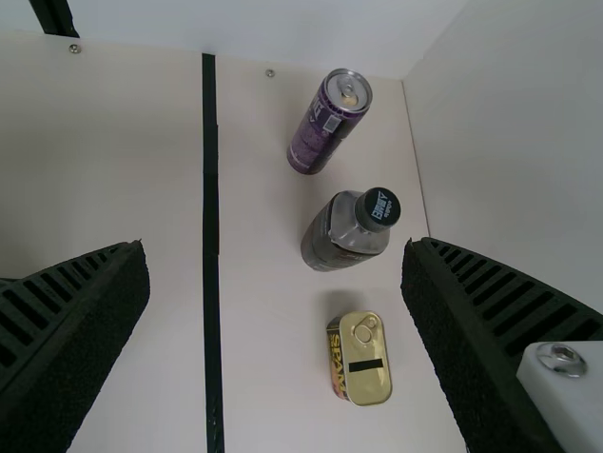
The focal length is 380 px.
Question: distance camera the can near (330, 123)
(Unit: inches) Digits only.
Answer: 15.7

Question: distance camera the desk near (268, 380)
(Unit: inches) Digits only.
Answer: 16.7

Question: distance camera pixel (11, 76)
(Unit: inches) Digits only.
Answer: 17.5

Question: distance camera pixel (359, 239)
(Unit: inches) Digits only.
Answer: 14.3

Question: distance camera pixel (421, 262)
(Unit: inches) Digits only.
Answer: 3.8

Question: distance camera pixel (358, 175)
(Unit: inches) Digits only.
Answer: 21.3

